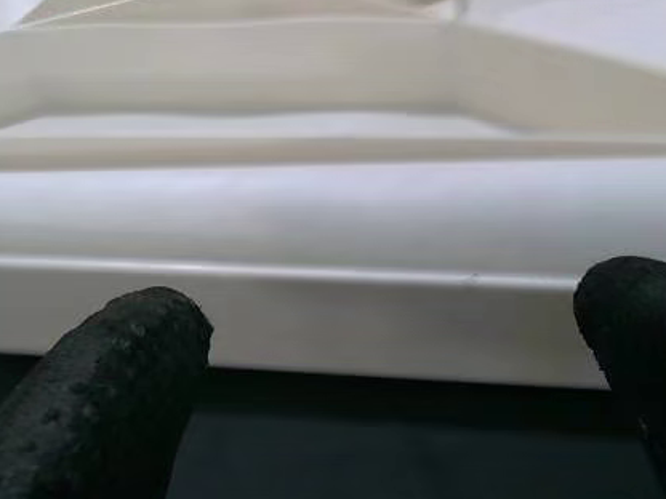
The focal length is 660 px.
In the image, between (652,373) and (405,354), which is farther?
(405,354)

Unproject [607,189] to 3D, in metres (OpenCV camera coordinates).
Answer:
(0.051, -0.011, 0.118)

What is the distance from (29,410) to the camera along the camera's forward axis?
0.063 meters

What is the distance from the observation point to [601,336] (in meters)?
0.091

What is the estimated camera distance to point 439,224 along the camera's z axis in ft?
0.405

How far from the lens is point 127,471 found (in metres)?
0.069

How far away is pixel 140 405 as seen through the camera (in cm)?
7.5

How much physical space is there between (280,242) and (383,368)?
0.036 meters

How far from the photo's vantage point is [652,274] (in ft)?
0.286

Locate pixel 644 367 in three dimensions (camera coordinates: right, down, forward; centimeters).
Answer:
(4.0, 1.5, 8.1)

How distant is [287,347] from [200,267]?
0.026 meters

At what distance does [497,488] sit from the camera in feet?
0.439

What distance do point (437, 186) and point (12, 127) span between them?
0.154 m

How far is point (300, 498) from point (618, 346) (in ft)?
0.259

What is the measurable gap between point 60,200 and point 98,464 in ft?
0.264

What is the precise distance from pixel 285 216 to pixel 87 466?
74 mm

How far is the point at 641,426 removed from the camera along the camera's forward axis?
82 millimetres

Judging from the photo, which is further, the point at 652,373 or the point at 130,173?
the point at 130,173

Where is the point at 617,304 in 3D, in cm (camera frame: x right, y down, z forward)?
(3.9, 0.8, 8.8)

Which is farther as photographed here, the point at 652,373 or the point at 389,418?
the point at 389,418

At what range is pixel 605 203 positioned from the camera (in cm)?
11.7
